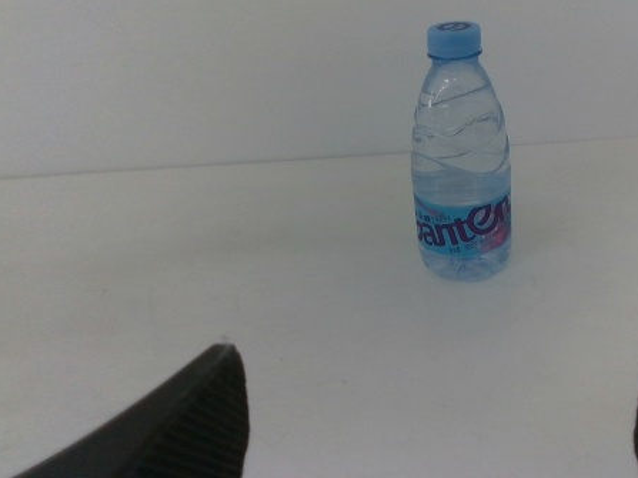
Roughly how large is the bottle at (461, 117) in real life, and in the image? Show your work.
Real span ≈ 16.5 cm
Opposite edges: (461, 22), (461, 280)
Apparent span = 280 − 22 = 258 px
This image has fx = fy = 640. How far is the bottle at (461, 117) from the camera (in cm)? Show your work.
Depth = focal length × real span / apparent span = 640 × 16.5 / 258 = 40.9 cm
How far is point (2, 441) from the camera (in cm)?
34.6
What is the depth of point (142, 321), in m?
0.43
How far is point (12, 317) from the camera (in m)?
0.45
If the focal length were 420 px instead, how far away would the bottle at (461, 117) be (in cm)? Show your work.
Depth = focal length × real span / apparent span = 420 × 16.5 / 258 = 26.9 cm
